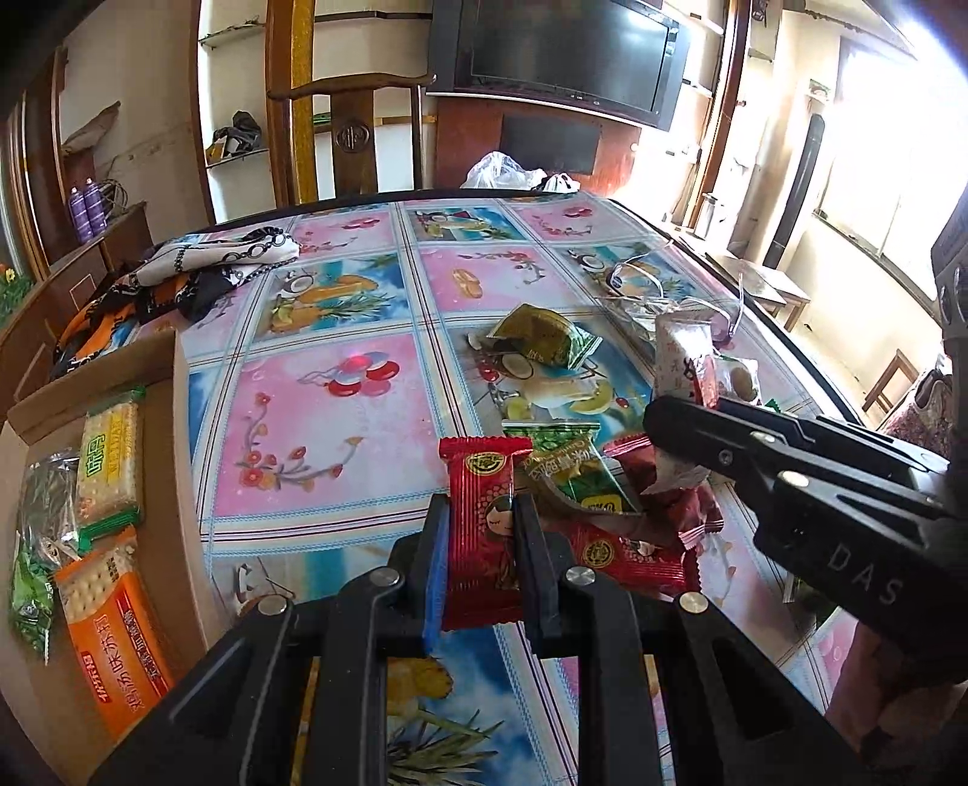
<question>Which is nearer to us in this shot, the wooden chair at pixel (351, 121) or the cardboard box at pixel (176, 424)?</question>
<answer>That would be the cardboard box.</answer>
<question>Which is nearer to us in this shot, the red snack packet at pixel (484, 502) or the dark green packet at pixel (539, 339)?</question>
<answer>That would be the red snack packet.</answer>
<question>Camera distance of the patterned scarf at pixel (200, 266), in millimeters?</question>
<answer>Its depth is about 268 mm.</answer>
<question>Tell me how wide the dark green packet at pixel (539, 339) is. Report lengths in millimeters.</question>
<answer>Roughly 36 mm.</answer>
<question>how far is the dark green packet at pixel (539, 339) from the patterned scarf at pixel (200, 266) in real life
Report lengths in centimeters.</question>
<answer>It comes to 32.9 cm.</answer>
